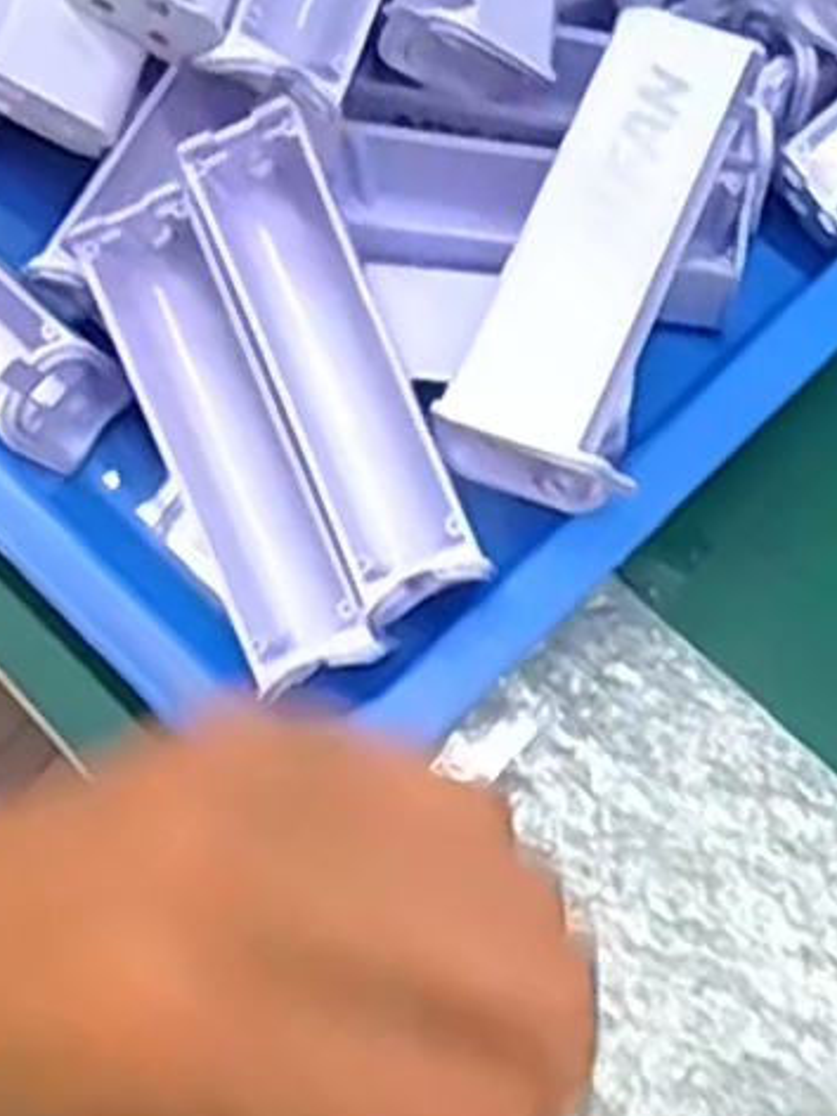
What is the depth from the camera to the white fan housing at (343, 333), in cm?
32.2
